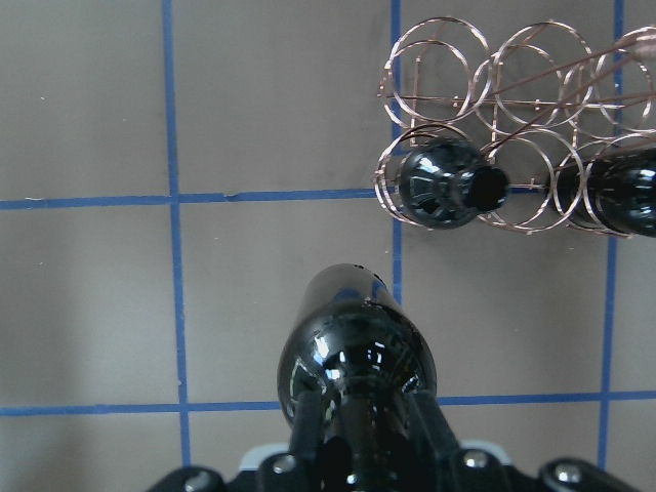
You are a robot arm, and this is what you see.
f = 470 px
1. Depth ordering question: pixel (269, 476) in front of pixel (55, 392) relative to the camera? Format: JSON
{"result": true}
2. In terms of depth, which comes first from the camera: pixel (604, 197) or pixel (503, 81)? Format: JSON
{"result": "pixel (604, 197)"}
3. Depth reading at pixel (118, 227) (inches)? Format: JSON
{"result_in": 20.5}
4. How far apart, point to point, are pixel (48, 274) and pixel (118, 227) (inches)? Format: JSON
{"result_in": 3.8}
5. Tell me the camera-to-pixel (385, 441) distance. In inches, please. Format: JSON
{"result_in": 5.5}
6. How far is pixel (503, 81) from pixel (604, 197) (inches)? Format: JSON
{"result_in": 7.2}
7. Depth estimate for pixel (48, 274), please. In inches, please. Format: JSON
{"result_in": 20.7}
